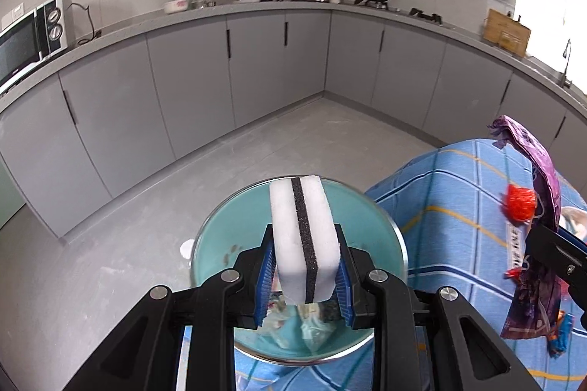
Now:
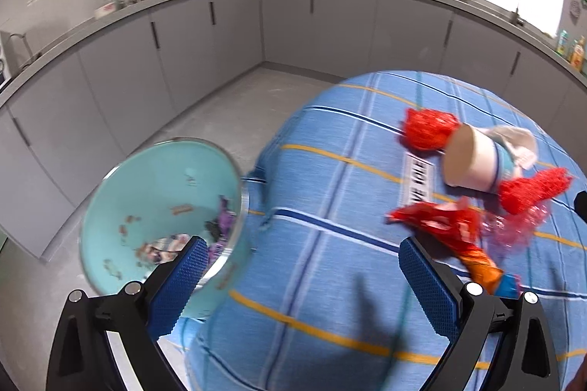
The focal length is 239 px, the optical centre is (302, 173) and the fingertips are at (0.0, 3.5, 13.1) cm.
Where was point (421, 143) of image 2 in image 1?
[519, 215]
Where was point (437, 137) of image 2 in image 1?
[530, 211]
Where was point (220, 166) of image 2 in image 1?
[364, 213]
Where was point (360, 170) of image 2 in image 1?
[485, 235]
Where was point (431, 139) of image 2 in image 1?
[527, 213]
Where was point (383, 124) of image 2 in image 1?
[490, 195]
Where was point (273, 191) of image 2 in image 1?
[426, 248]
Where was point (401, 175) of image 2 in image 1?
[506, 240]
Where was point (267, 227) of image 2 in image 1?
[426, 277]
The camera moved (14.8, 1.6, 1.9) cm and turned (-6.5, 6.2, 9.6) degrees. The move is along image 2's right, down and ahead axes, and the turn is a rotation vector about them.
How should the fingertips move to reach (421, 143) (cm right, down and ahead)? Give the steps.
In image 1: (519, 215)
Lens distortion: too large to triangulate
Estimated depth: about 24.0 cm
Right of the camera: about 13.2 cm
Down from the camera: about -3.4 cm
From the fingertips = (right, down, depth) - fingertips = (13.2, -3.4, 24.0) - (0.0, 3.5, 13.1) = (13.2, -6.9, 10.9) cm
Between the fingers? no
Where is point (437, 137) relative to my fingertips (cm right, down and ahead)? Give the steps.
In image 1: (530, 211)
Lens distortion: too large to triangulate
Estimated depth: about 23.2 cm
Right of the camera: about 14.9 cm
Down from the camera: about -4.0 cm
From the fingertips = (right, down, depth) - fingertips = (14.9, -4.0, 23.2) - (0.0, 3.5, 13.1) = (14.9, -7.5, 10.1) cm
Between the fingers? no
